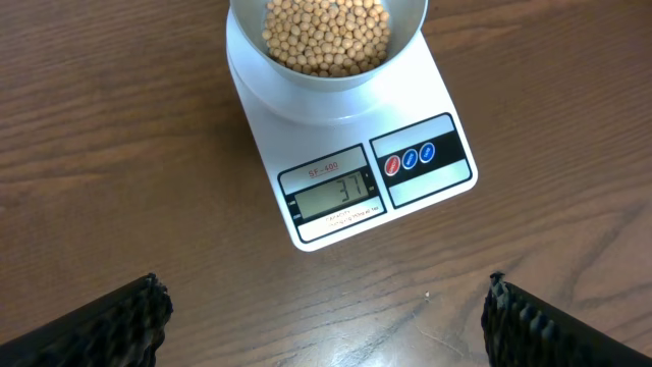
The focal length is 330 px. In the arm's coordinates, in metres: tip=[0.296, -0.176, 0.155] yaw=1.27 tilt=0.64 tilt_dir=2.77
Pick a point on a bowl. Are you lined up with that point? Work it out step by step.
Bowl: at (250, 14)
Where the gripper would land if lowered straight down: (315, 265)
Error right in the picture ≈ -0.048 m
Error up in the picture ≈ 0.161 m
Picture right, in the arm's axes = (cos(yaw), sin(yaw)) = (cos(1.27), sin(1.27)) = (0.296, 0.955)
Picture up, in the arm's axes = (-sin(yaw), cos(yaw)) = (-0.955, 0.296)
Move = error right * picture right + error up * picture up = -0.048 * (0.296, 0.955) + 0.161 * (-0.955, 0.296) = (-0.168, 0.002) m
Target = tip + move = (0.296, -0.176) + (-0.168, 0.002) = (0.128, -0.174) m
Length of the move = sqrt((-0.168)^2 + 0.002^2) = 0.168 m
Lined up (within 0.02 m)? 0.168 >= 0.02, so no
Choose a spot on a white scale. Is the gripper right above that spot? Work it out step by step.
White scale: at (365, 152)
Where the gripper would land if lowered straight down: (315, 265)
Error right in the picture ≈ 0.035 m
Error up in the picture ≈ 0.085 m
Picture right, in the arm's axes = (cos(yaw), sin(yaw)) = (cos(1.27), sin(1.27)) = (0.296, 0.955)
Picture up, in the arm's axes = (-sin(yaw), cos(yaw)) = (-0.955, 0.296)
Move = error right * picture right + error up * picture up = 0.035 * (0.296, 0.955) + 0.085 * (-0.955, 0.296) = (-0.071, 0.059) m
Target = tip + move = (0.296, -0.176) + (-0.071, 0.059) = (0.225, -0.117) m
Length of the move = sqrt((-0.071)^2 + 0.059^2) = 0.092 m
Lined up (within 0.02 m)? 0.092 >= 0.02, so no
